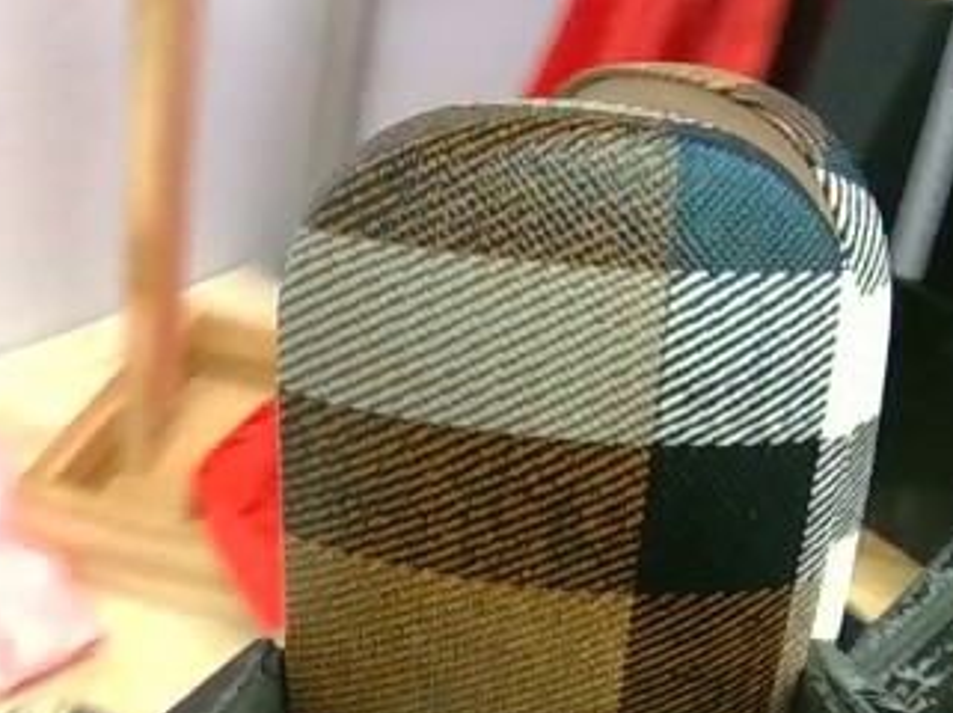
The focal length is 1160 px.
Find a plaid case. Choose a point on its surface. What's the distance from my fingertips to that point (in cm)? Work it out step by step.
Where the fingertips would meet: at (545, 671), depth ≈ 14.9 cm
Plaid case: at (586, 334), depth ≈ 10.9 cm
Ahead = object depth - fingertip depth = 10.9 - 14.9 = -4.0 cm
Right of the fingertips ≈ 0.4 cm
Down from the fingertips ≈ -3.7 cm
Straight-line distance = sqrt(ahead^2 + right^2 + down^2) = sqrt((-4.0)^2 + 0.4^2 + (-3.7)^2) = 5.5 cm
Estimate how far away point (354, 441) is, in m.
0.11
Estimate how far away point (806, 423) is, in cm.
11.5
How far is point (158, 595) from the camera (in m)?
0.61
